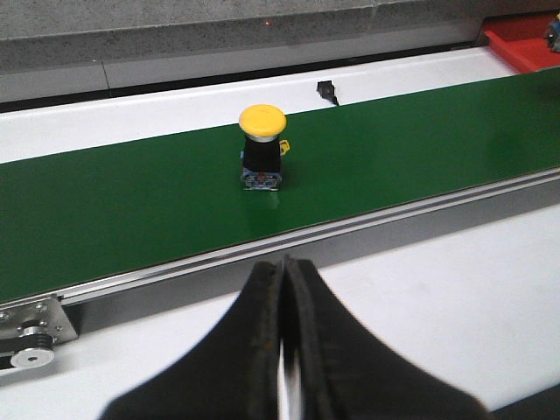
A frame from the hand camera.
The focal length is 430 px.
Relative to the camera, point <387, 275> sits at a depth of 16.3 in.
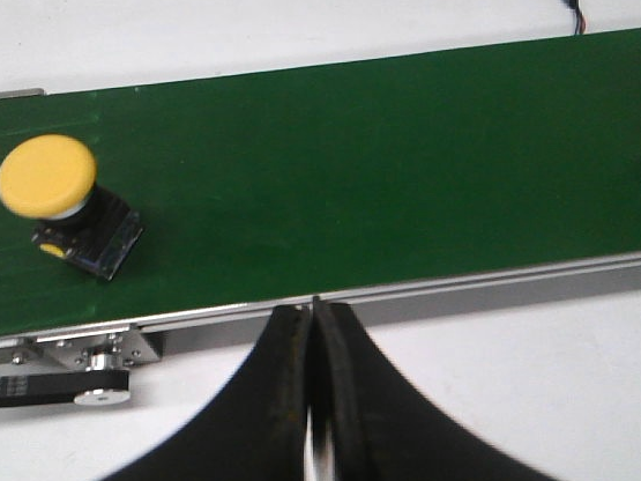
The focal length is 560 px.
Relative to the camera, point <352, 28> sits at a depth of 17.7 in.
